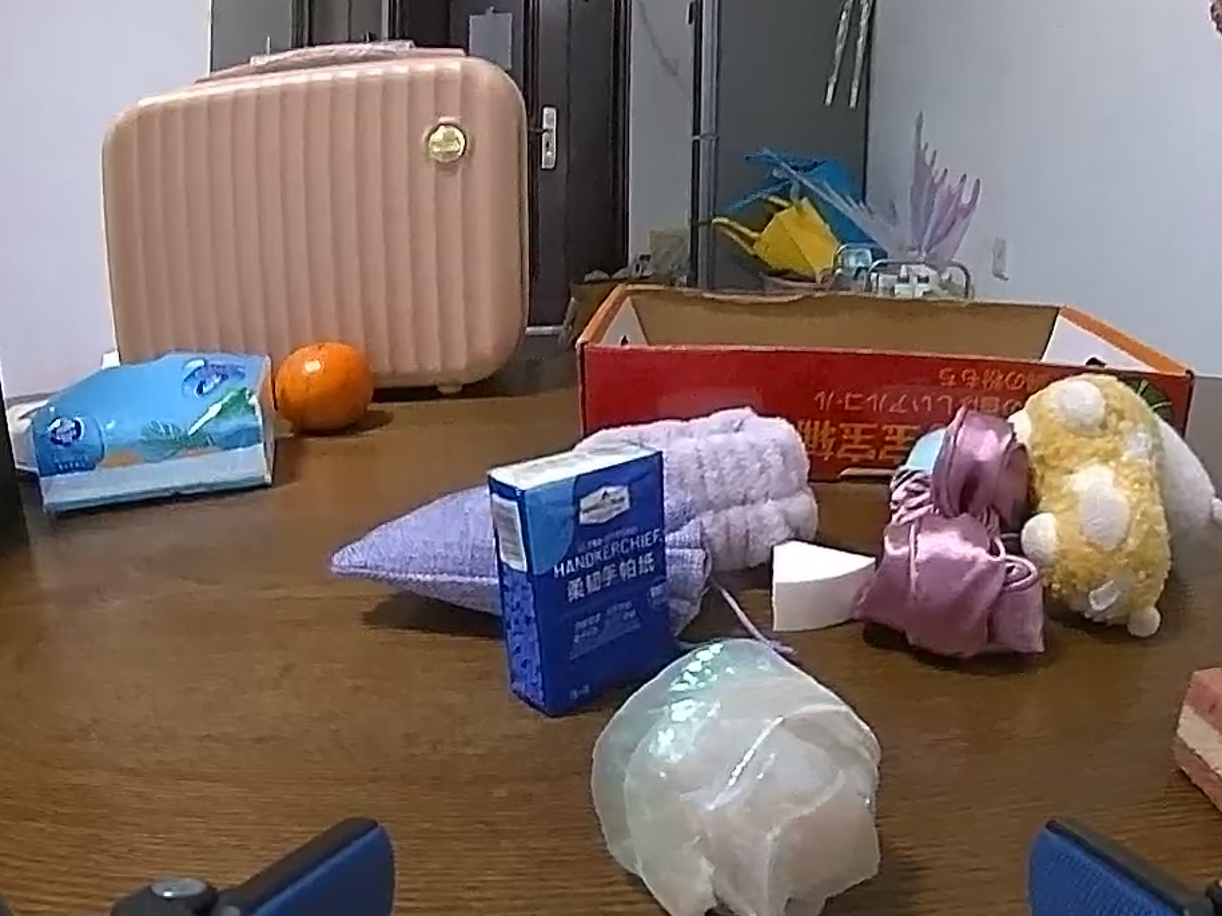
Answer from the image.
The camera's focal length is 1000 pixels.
(1) Could you tell me how far apart the plush toy at (1099, 522) and the upright tissue box at (582, 569) really are? Report lengths in millimeters.
Solution: Roughly 183 mm in a straight line.
(2) Let's figure out how wide the upright tissue box at (582, 569) is. Report lengths in millimeters.
Solution: It measures about 57 mm.
(3) How far would I have to move to get from the wooden table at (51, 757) to the red cardboard box at (882, 370) in a straight line? Report lengths in millimeters.
Solution: They're about 401 mm apart.
(4) Which is the closer of the two, the upright tissue box at (582, 569) or the red cardboard box at (882, 370)?
Solution: The upright tissue box is closer to the camera.
(5) Is the wooden table or is the plush toy the farther one from the camera?
Solution: The plush toy, by depth.
